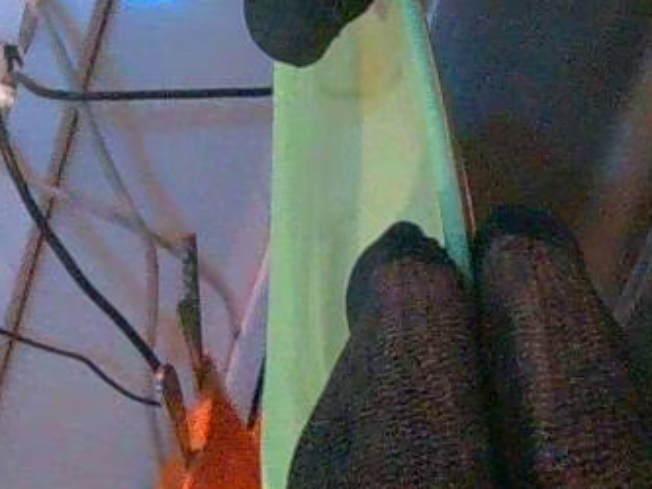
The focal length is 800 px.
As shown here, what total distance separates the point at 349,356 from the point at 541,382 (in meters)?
0.018

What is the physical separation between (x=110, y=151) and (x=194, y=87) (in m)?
0.075

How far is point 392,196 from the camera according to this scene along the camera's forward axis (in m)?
0.178

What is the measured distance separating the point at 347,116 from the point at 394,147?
3.2cm

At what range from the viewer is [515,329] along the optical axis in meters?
0.073

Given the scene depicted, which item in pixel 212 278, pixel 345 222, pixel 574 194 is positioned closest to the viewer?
pixel 345 222

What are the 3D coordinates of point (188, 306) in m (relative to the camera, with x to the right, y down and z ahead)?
(-0.072, 0.033, 0.429)

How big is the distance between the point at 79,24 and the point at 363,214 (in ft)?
1.370

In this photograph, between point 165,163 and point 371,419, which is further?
point 165,163

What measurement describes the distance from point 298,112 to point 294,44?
0.276 ft

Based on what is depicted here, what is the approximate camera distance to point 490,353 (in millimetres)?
76

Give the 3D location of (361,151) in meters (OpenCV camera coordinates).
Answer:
(0.008, -0.023, 0.195)

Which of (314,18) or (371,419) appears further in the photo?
(314,18)

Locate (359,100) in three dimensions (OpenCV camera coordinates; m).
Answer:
(0.008, -0.035, 0.194)

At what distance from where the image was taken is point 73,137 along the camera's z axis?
571 mm

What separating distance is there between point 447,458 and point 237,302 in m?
0.554

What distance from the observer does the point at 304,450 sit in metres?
0.069

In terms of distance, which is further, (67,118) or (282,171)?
(67,118)

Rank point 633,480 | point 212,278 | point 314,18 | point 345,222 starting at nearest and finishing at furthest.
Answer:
point 633,480, point 314,18, point 345,222, point 212,278

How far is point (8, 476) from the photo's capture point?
2.062ft

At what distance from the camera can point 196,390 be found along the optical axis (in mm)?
438

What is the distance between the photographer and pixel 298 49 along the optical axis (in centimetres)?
15.7

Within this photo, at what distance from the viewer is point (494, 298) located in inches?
3.17
